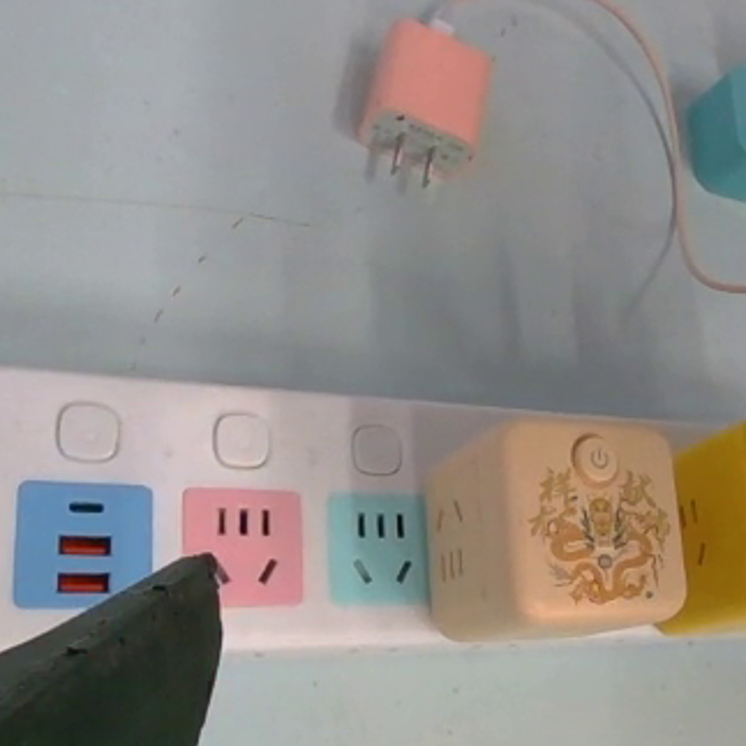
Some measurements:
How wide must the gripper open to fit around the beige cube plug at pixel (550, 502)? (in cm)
7.0 centimeters

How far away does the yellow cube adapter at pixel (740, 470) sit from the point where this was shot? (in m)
0.303 meters

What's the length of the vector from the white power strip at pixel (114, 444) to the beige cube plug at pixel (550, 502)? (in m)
0.122 meters

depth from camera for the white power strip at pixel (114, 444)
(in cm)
27.4 centimeters

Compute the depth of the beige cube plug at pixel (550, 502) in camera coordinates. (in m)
0.263 meters

